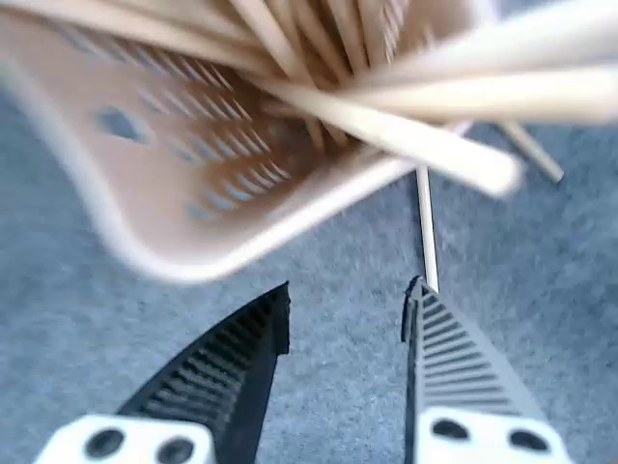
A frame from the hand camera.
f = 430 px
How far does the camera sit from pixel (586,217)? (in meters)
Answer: 0.221
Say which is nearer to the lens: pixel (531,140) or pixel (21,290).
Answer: pixel (531,140)
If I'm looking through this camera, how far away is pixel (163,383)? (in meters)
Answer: 0.088
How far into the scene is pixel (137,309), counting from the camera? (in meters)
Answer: 0.253
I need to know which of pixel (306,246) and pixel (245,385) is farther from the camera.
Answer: pixel (306,246)
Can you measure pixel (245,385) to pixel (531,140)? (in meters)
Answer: 0.193
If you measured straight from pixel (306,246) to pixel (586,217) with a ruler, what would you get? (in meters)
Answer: 0.143
